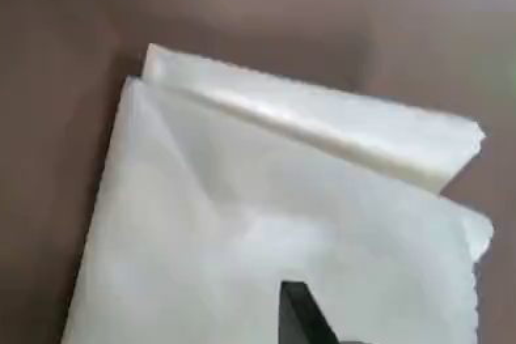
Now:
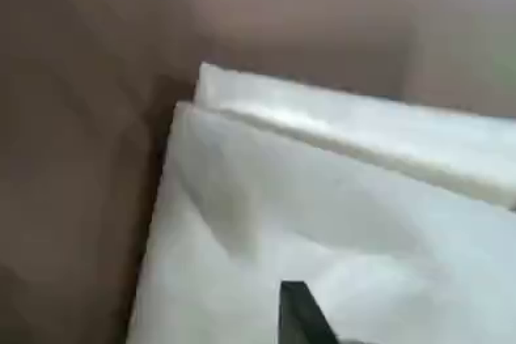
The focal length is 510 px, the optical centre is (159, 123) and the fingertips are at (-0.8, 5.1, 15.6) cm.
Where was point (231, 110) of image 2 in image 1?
[176, 88]
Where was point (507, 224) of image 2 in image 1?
[423, 203]
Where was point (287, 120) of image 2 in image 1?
[228, 99]
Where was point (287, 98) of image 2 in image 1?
[229, 80]
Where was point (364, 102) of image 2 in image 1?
[300, 88]
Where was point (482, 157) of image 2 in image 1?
[406, 142]
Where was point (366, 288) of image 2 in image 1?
[281, 247]
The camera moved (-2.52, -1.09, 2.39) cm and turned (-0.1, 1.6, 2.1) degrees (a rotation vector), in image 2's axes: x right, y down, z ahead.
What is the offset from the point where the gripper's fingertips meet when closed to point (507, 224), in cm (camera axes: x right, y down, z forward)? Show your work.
Same point in image 1: (423, 203)
Lens distortion: small
Without the rotation = (423, 203) rotated by (0.1, -1.6, -2.1) degrees = (408, 192)
Parallax in x = 408 − 507 = -99 px
Pixels from centre = 408 − 159 = 249 px
Depth = (focal length × move right − pixels from centre × move ahead) ÷ parallax = (510 × (-2.52) − 249 × 2.39) ÷ (-99) = (-1285.2 − 595.11) ÷ (-99) = -1880.31 ÷ (-99) = 19.0 cm
Right of the camera = (x − centre x) × depth ÷ focal length = (507 − 159) × 19.0 ÷ 510 = 13.0 cm
Down from the camera = (y − centre y) × depth ÷ focal length = (224 − 123) × 19.0 ÷ 510 = 3.8 cm
From the fingertips = (right, down, depth) − fingertips = (13.0, 3.8, 19.0) − (-0.8, 5.1, 15.6) = (13.8, -1.3, 3.4) cm
If I closed now, would that point be between the fingertips? no
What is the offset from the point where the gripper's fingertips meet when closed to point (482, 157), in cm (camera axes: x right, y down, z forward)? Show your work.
Same point in image 1: (406, 142)
Lens distortion: small
Without the rotation = (406, 142) rotated by (0.1, -1.6, -2.1) degrees = (389, 132)
Parallax in x = 389 − 482 = -93 px
Pixels from centre = 389 − 159 = 230 px
Depth = (focal length × move right − pixels from centre × move ahead) ÷ parallax = (510 × (-2.52) − 230 × 2.39) ÷ (-93) = (-1285.2 − 549.7) ÷ (-93) = -1834.9 ÷ (-93) = 19.7 cm
Right of the camera ≈ 12.6 cm
Down from the camera ≈ 1.3 cm
From the fingertips = (right, down, depth) − fingertips = (12.6, 1.3, 19.7) − (-0.8, 5.1, 15.6) = (13.4, -3.8, 4.1) cm
If I closed now, would that point be between the fingertips? no
